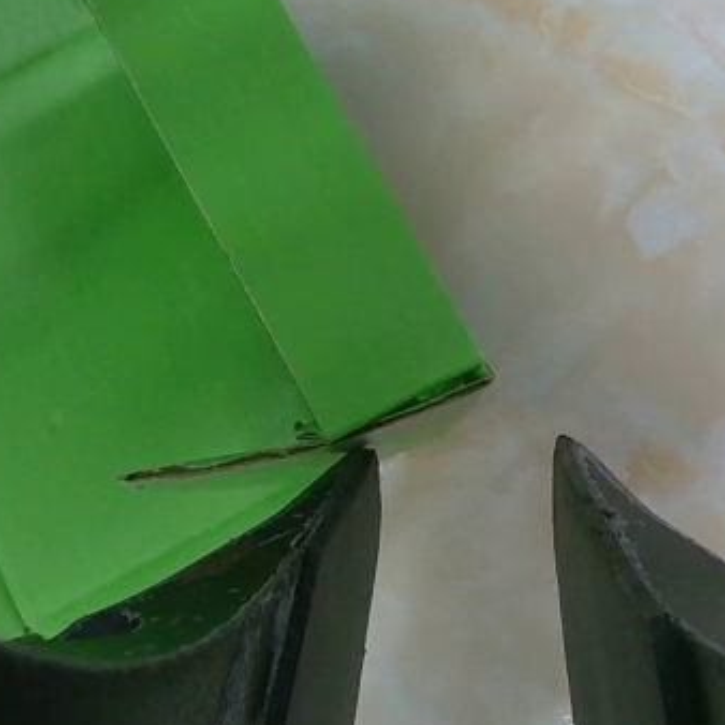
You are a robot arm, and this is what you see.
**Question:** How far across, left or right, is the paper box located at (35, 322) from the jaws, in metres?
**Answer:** 0.093 metres left

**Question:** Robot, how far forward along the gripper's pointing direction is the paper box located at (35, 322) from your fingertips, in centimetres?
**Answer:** 4.1 centimetres

